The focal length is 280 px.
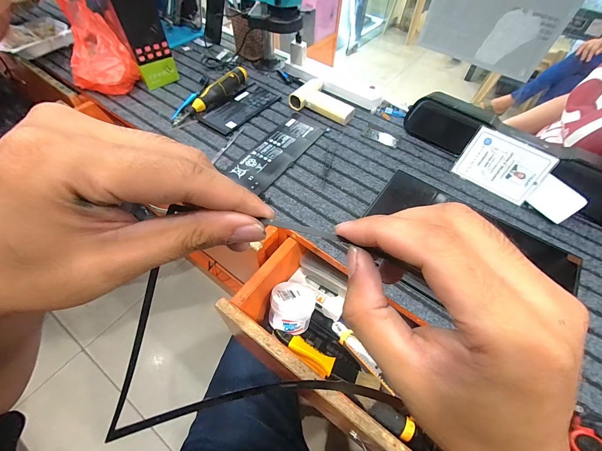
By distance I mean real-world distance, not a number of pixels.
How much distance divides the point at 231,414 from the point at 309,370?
224mm

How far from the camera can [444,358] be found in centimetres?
11.1

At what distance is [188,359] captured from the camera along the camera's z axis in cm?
105.4

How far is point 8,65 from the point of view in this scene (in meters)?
0.817

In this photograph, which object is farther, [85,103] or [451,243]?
[85,103]

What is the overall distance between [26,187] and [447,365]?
15.7 centimetres

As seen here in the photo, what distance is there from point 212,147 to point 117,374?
3.203 ft

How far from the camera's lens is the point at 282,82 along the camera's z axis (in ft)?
2.361

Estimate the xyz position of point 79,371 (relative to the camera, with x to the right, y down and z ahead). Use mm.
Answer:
(-789, 521, 1007)

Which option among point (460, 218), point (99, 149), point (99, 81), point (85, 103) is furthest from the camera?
point (85, 103)

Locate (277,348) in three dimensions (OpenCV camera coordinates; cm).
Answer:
(-3.0, 15.9, 36.3)

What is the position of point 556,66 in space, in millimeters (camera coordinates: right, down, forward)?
(1375, -858, 1522)

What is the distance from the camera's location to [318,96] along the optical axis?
637 millimetres

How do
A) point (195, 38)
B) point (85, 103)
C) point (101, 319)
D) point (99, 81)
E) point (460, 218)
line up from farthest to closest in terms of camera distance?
point (101, 319) → point (195, 38) → point (85, 103) → point (99, 81) → point (460, 218)

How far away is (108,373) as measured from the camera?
1.025 m

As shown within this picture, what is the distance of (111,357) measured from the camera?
1.055 metres

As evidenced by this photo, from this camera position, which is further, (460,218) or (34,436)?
(34,436)

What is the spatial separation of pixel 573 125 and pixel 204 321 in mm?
1274

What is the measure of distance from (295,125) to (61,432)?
119.1 cm

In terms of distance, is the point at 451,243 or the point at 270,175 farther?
the point at 270,175

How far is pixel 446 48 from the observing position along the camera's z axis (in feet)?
1.831

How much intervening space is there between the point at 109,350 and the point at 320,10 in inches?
88.12

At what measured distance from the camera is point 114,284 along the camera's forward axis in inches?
4.69
